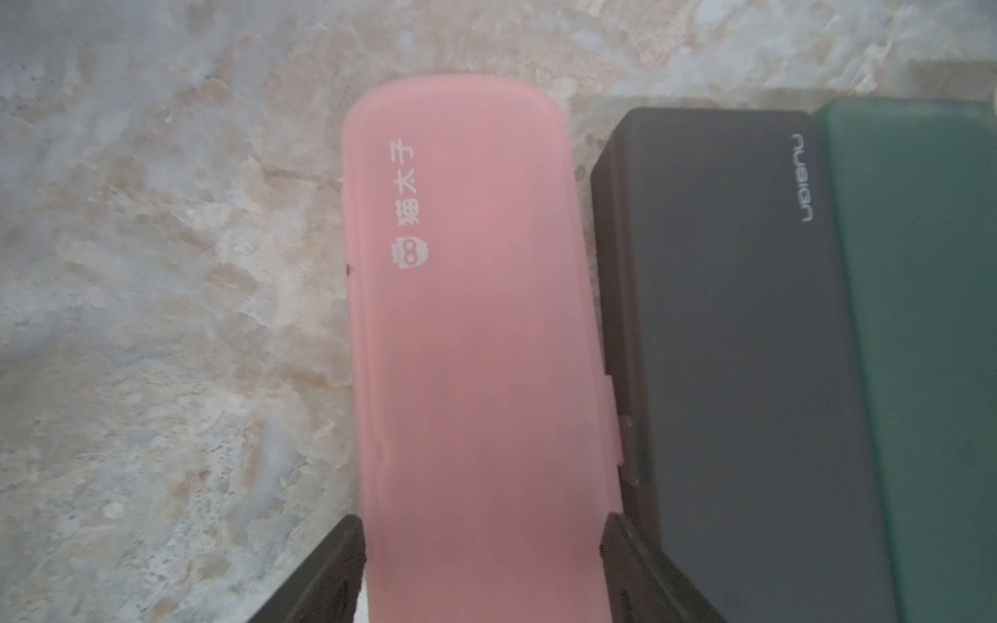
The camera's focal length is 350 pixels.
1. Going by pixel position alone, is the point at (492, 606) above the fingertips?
No.
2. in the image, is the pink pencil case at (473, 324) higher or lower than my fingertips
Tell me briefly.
The pink pencil case at (473, 324) is higher in the image.
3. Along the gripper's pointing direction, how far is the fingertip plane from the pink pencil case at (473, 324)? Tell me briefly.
Around 0.028 meters to go.
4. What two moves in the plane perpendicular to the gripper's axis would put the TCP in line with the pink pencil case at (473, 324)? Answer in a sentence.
It's 0.004 meters left and 0.043 meters up.
